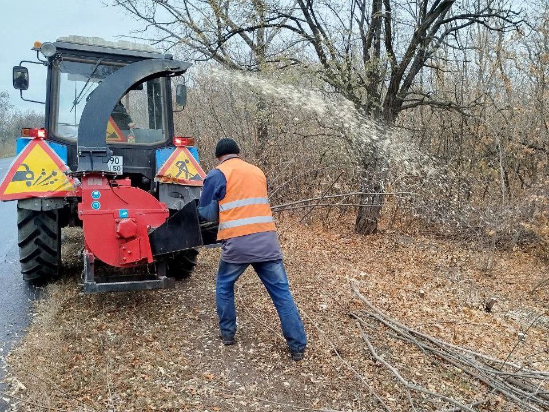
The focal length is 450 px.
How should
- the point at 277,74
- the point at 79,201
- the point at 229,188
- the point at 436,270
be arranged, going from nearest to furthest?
the point at 229,188, the point at 79,201, the point at 436,270, the point at 277,74

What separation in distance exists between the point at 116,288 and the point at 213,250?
293cm

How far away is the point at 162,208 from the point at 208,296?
1.30 meters

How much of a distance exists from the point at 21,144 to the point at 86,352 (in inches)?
94.4

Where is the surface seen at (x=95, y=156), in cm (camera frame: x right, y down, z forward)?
(-153, -42, 388)

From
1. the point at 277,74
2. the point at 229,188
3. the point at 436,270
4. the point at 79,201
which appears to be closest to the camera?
the point at 229,188

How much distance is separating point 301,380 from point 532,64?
5521 millimetres

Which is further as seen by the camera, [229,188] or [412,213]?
[412,213]

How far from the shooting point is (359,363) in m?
3.50

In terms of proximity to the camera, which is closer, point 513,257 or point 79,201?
point 79,201

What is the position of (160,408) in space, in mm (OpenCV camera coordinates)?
(-726, 1286, 2883)

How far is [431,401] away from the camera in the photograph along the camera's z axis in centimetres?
303

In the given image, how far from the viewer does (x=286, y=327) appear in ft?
11.6

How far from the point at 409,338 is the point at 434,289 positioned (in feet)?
5.09

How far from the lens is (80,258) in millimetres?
5465

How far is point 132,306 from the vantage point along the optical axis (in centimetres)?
453

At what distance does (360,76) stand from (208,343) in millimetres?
4259

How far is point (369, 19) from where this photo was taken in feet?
21.7

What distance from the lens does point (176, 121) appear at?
12391mm

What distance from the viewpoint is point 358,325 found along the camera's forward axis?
4074 millimetres

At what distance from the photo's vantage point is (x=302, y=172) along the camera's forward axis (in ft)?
25.4

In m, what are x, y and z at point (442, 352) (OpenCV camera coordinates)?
(1.34, 1.17, 3.61)

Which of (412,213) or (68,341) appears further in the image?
(412,213)
